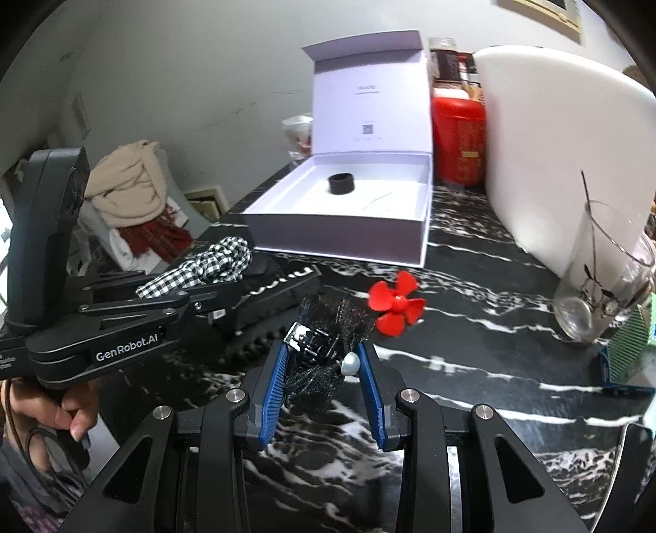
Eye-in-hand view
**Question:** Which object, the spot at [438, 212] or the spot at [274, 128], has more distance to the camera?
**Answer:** spot at [274, 128]

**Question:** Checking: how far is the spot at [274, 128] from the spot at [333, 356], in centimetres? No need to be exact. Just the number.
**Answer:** 77

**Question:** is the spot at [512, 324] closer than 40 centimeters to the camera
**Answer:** yep

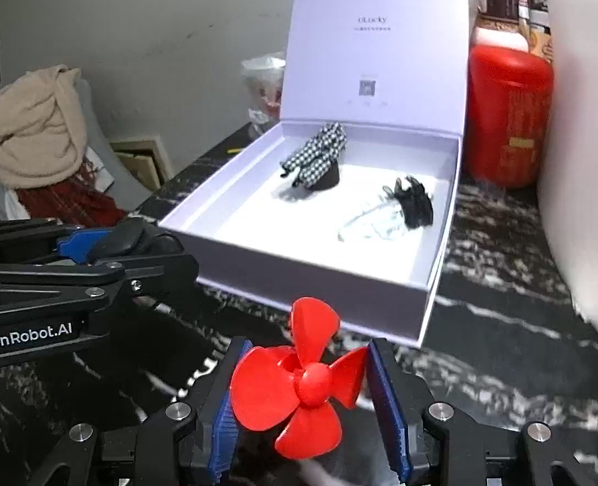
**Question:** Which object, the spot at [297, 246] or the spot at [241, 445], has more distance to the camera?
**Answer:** spot at [297, 246]

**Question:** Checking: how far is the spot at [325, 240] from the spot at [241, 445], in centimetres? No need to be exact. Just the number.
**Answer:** 19

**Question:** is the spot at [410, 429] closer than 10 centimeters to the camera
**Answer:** yep

